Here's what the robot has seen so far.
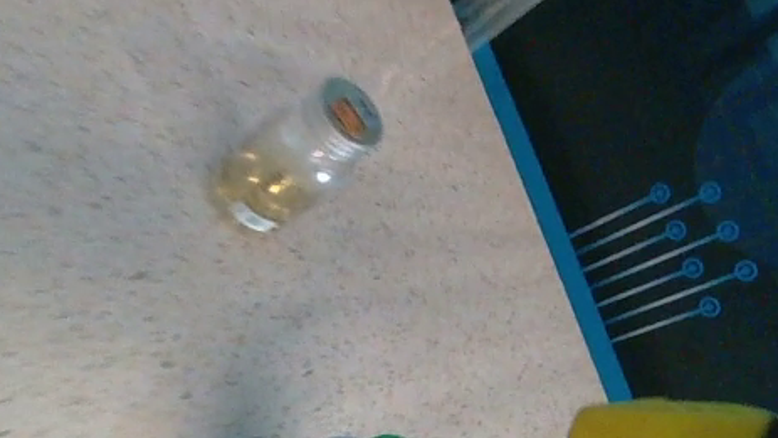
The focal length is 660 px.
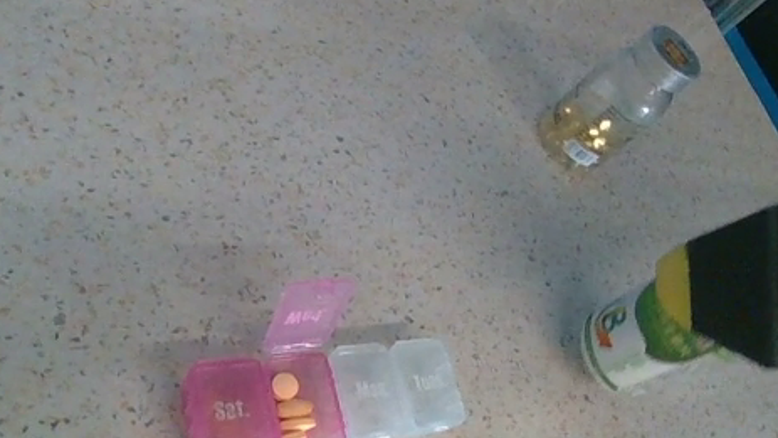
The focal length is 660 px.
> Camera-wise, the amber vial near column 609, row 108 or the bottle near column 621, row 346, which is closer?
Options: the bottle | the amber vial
the bottle
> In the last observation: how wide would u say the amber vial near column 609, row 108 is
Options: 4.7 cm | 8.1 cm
4.7 cm
